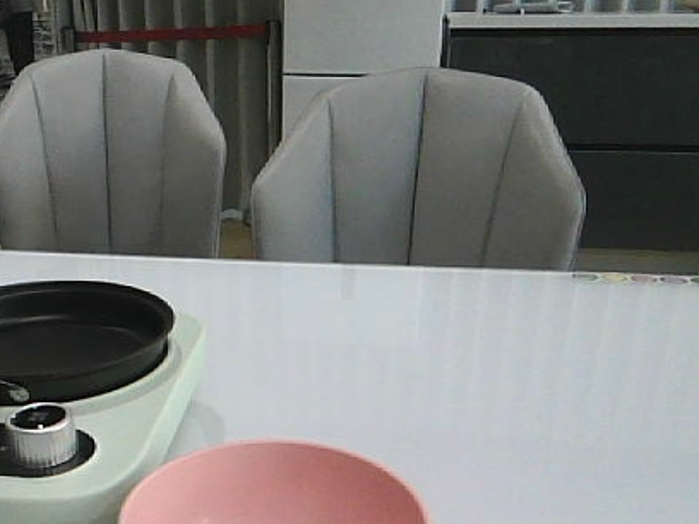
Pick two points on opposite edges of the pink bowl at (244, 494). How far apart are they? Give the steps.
Actual size ≈ 13.1 cm
Edge pixels: (118, 523), (425, 513)
Size in the image = √((425 − 118)² + (523 − 513)²) = 307 px
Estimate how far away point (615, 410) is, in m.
0.581
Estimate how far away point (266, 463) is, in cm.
41.6
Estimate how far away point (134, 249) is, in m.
1.850
